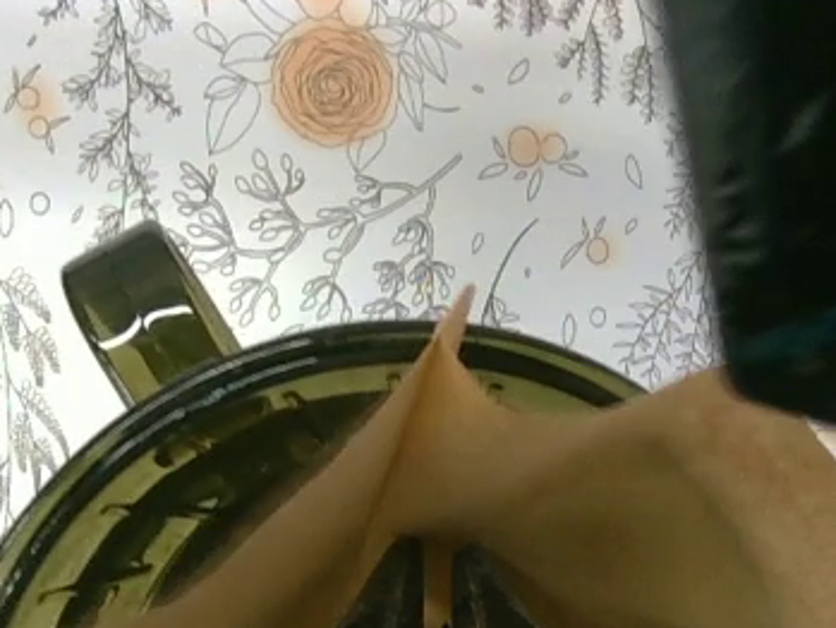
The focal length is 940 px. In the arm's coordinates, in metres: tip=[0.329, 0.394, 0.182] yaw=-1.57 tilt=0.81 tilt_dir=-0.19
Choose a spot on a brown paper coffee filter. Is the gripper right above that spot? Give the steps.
Brown paper coffee filter: at (679, 530)
Spot straight below the gripper: (340, 458)
Error right in the image ≈ 0.024 m
Error up in the image ≈ 0.010 m, after correcting for the viewing angle (in raw pixels, the point is below the landing spot)
Image right, in the arm's axes = (cos(yaw), sin(yaw)) = (cos(-1.57), sin(-1.57)) = (0.001, -1.000)
Image up, in the arm's axes = (-sin(yaw), cos(yaw)) = (1.000, 0.001)
Move = error right × image right + error up × image up = 0.024 × (0.001, -1.000) + 0.010 × (1.000, 0.001) = (0.010, -0.024) m
New position = tip + move = (0.329, 0.394) + (0.010, -0.024) = (0.339, 0.370) m
Length of the move = √(0.010² + (-0.024)²) = 0.026 m
Lined up (within 0.02 m)? 0.026 ≥ 0.02, so no
